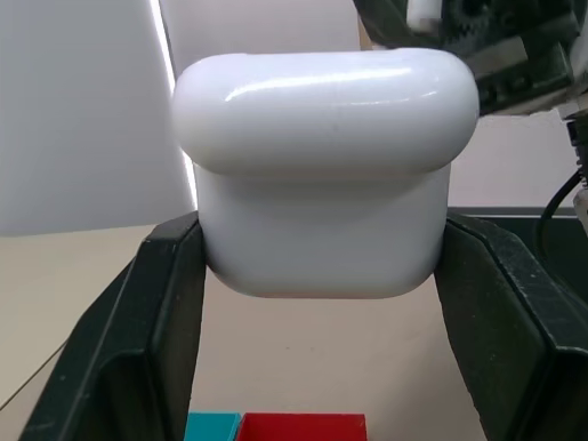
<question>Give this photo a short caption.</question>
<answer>Glossy white case between gripper fingers</answer>
<question>If I'm looking through this camera, how far away is the spot at pixel (498, 293)? (Unit: inches) Leave out the unit.</question>
<answer>2.7</answer>
<question>Depth estimate for the white case seen at (324, 173), please. (Unit: inches) Leave out the unit.</question>
<answer>3.0</answer>
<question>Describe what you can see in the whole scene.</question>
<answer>A glossy, rounded white object that looks like a small case is between my two black gripper fingers. Behind it are a beige surface and pale grey panels, with dark machinery and a cable at the upper right. Part of a teal item and part of a red item show at the bottom edge.</answer>
<question>Please tell me the depth of the spot at pixel (459, 118) as seen from the camera. (Unit: inches) Leave out the unit.</question>
<answer>2.8</answer>
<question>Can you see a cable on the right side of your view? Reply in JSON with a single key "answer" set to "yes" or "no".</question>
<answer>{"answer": "yes"}</answer>
